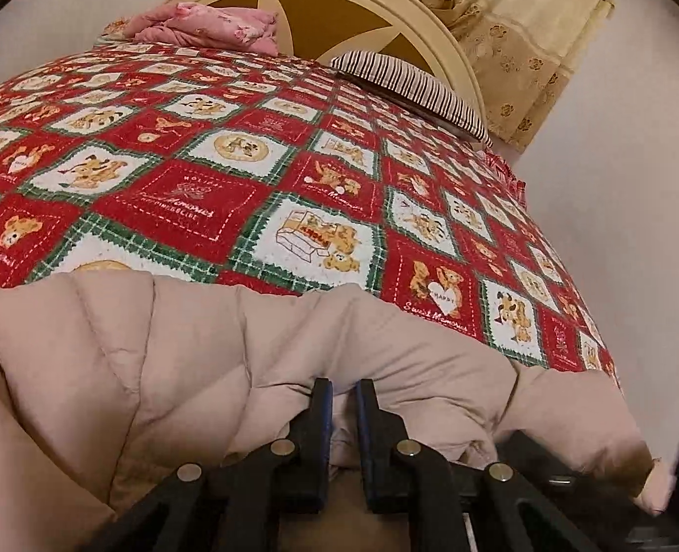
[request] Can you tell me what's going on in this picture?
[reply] A black two-fingered gripper reaches toward a puffy beige quilted item at the edge of a bed covered with a red, white and green teddy bear patterned bedspread, with a striped pillow and pink bedding near the headboard.
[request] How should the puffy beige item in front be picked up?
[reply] Pinch a fold of the fabric gently and lift slowly so the material doesn't snag or tear.
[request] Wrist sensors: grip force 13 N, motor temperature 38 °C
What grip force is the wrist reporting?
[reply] 13 N
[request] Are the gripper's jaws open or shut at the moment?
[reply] They look slightly open, with a narrow gap between the two black fingertips.
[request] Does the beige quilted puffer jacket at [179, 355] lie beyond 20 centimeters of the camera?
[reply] no
